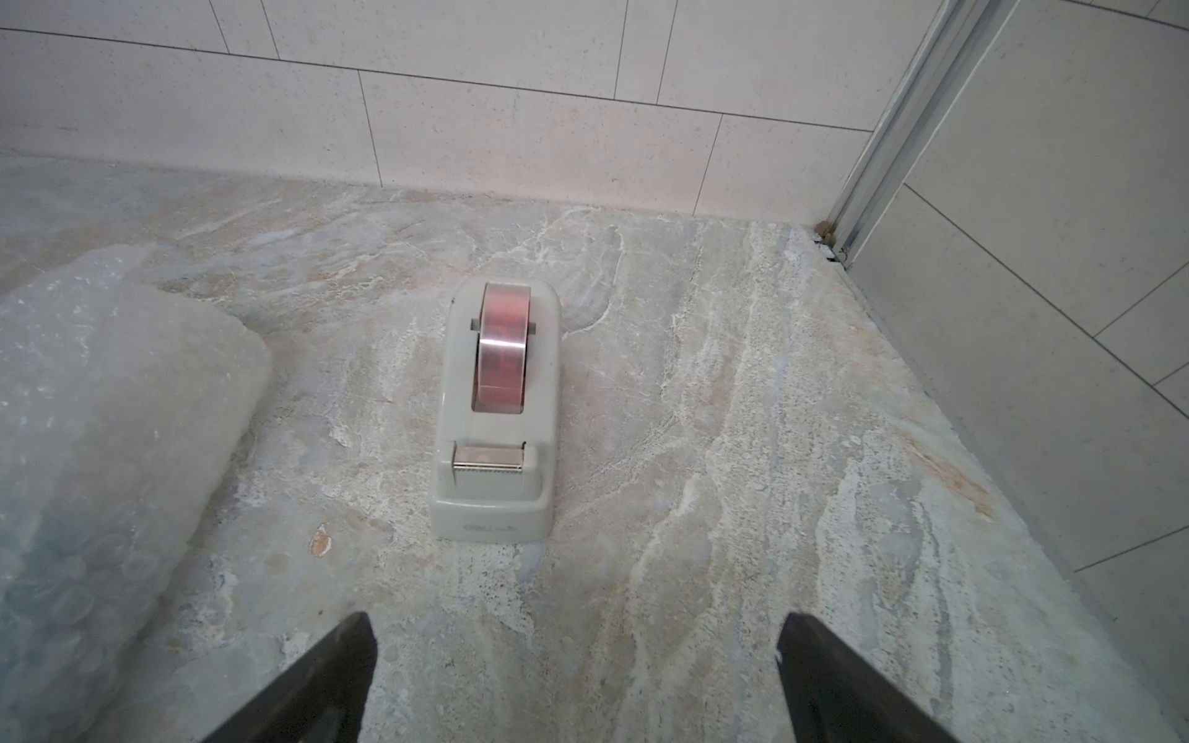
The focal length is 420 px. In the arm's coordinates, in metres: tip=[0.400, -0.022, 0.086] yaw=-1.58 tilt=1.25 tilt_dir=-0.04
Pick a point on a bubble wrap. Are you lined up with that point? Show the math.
Bubble wrap: pixel (134, 375)
Going straight down, the gripper lands at: (560, 700)
Offset right in the image ≈ -0.166 m
Offset up in the image ≈ 0.078 m
Image right, in the arm's axes = (cos(yaw), sin(yaw)) = (cos(-1.58), sin(-1.58)) = (-0.009, -1.000)
Image up, in the arm's axes = (-sin(yaw), cos(yaw)) = (1.000, -0.009)
Move = offset right · image right + offset up · image up = -0.166 · (-0.009, -1.000) + 0.078 · (1.000, -0.009) = (0.079, 0.165) m
Target = tip + move = (0.400, -0.022) + (0.079, 0.165) = (0.479, 0.143) m
Distance to move = √(0.079² + 0.165²) = 0.183 m
Lined up (within 0.02 m)? 0.183 ≥ 0.02, so no
